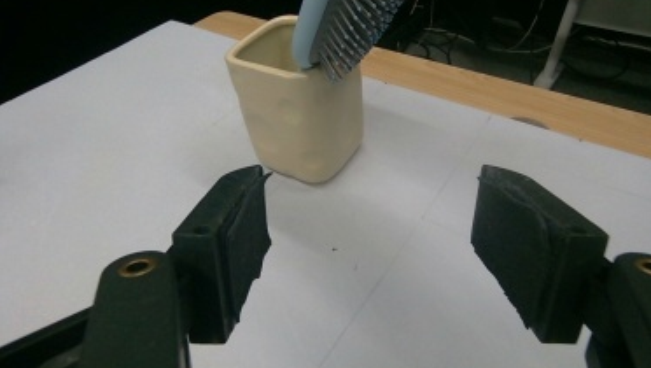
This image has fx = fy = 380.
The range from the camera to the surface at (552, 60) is 144 cm.
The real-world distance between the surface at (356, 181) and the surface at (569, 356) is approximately 19 cm.
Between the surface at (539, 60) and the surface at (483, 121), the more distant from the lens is the surface at (539, 60).
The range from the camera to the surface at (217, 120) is 41 cm.
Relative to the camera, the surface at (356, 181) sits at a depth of 32 cm.
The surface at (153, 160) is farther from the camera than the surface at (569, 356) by 16 cm.
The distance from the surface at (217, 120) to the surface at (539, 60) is 171 cm.
